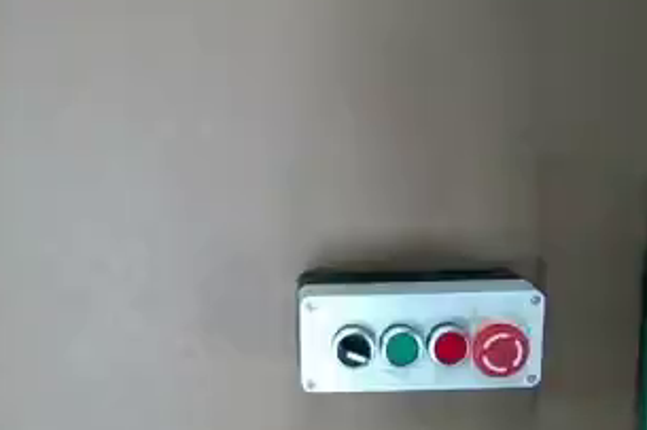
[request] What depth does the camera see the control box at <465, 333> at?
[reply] about 56.8 cm
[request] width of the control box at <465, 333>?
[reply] about 7.9 cm
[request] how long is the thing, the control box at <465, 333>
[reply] about 17.0 cm
